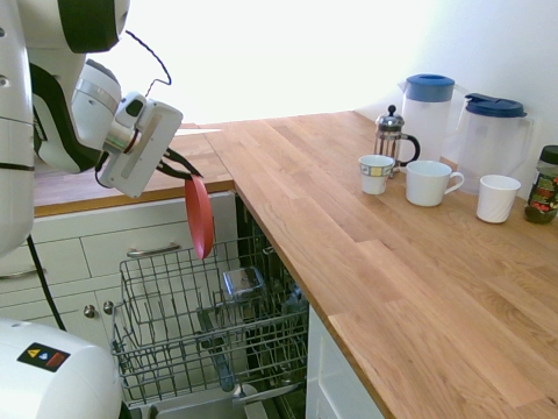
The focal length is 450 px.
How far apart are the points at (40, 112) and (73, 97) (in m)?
0.118
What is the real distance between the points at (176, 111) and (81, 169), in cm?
24.1
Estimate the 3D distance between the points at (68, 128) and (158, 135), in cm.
26.7
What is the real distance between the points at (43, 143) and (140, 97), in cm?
22.2
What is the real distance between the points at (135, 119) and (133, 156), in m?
0.077
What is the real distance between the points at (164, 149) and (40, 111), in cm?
32.6
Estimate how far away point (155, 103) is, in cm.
84.5
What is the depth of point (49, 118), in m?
0.598
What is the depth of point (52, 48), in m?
0.515
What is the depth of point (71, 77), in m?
0.565
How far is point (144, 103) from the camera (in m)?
0.830
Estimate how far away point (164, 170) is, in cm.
92.6
